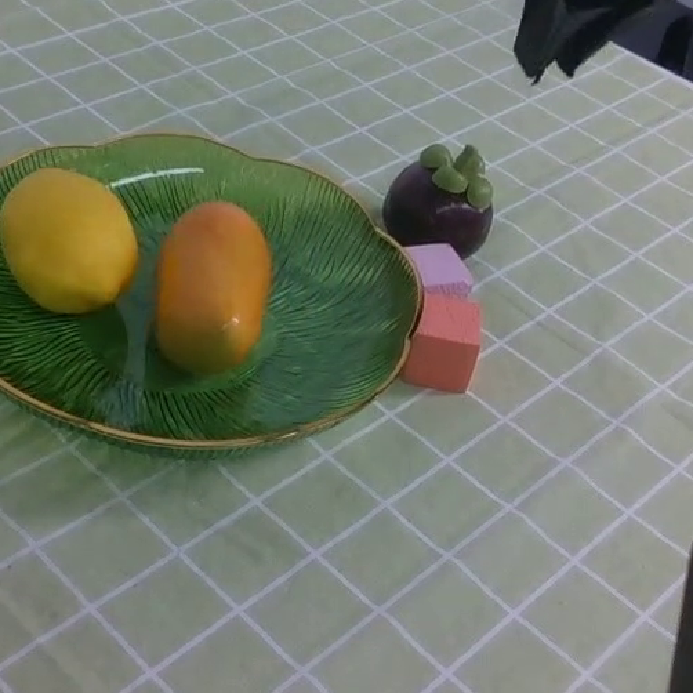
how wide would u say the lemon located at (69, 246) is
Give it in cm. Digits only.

6.3

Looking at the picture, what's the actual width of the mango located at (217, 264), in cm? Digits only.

5.5

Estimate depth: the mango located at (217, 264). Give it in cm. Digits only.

59.9

